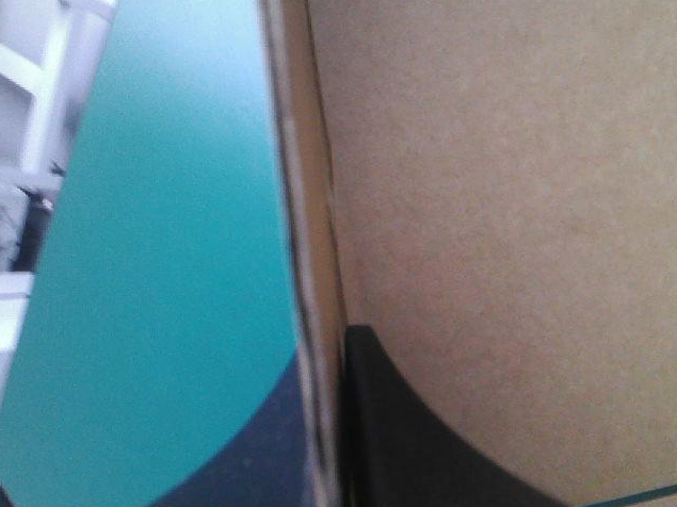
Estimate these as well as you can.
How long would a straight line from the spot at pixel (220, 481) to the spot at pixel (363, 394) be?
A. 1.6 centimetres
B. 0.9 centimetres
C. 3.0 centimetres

C. 3.0 centimetres

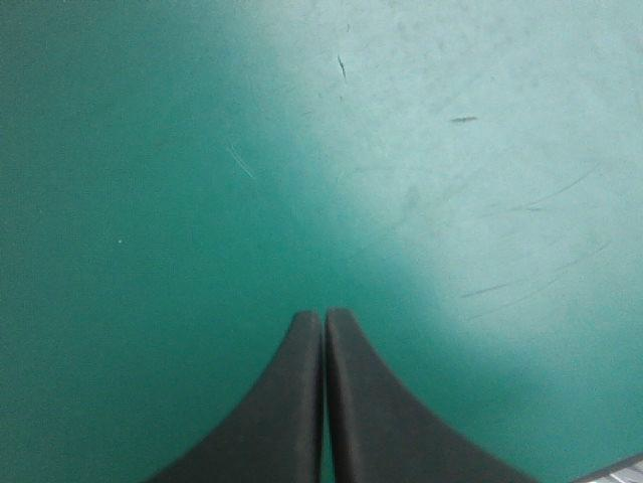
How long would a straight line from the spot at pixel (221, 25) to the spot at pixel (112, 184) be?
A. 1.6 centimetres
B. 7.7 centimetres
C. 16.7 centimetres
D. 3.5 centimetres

B. 7.7 centimetres

